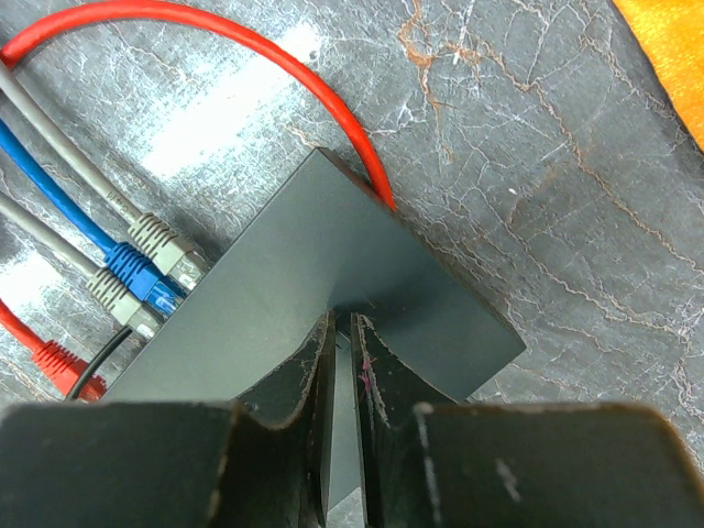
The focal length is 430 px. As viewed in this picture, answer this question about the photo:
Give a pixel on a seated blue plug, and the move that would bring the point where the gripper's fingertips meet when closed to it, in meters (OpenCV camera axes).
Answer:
[138,275], offset (-0.080, -0.017, 0.016)

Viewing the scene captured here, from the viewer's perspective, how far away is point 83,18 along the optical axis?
0.16 meters

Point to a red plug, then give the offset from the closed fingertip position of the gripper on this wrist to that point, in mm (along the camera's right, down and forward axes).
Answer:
[61, 358], offset (-120, 18, 30)

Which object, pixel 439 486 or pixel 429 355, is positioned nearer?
pixel 439 486

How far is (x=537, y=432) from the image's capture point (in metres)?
0.03

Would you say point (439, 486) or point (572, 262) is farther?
point (572, 262)

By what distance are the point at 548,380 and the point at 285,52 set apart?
172 millimetres

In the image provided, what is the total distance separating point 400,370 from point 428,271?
2.19 inches

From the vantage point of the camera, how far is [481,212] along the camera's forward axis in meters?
0.17

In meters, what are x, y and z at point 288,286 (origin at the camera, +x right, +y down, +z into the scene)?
(-0.021, 0.007, 0.149)

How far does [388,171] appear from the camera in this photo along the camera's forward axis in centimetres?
16.7

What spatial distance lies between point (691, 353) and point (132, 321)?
9.06 inches

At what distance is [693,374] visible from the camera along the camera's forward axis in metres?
0.18

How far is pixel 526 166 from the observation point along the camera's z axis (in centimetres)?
16.2

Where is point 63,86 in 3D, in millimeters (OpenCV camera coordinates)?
(-113, -71, 168)

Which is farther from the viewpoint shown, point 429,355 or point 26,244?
point 26,244

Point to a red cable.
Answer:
(220, 28)

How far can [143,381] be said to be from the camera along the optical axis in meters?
0.17

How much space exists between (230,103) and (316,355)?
0.11 meters

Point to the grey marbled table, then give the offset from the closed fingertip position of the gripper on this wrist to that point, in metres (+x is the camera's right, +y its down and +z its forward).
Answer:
[572,176], offset (0.086, -0.054, 0.013)

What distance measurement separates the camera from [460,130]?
0.16 m
